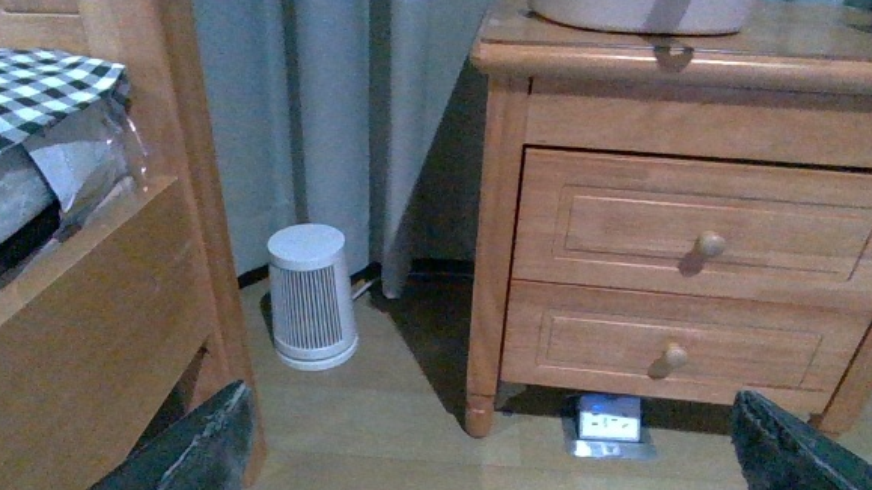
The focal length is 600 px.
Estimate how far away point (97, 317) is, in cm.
39.3
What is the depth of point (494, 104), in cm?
54.3
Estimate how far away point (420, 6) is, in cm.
80.6
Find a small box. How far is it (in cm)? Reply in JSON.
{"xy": [609, 422], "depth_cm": 78.7}
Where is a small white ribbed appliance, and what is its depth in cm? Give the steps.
Pixel: (314, 294)
Edges: (300, 225), (319, 370)
Span in the image = √((319 - 300)² + (370 - 225)²) = 146 px
Actual span ≈ 22.2 cm
Depth = focal length · actual span / span in the image = 600 · 22.2 / 146 = 91.2 cm
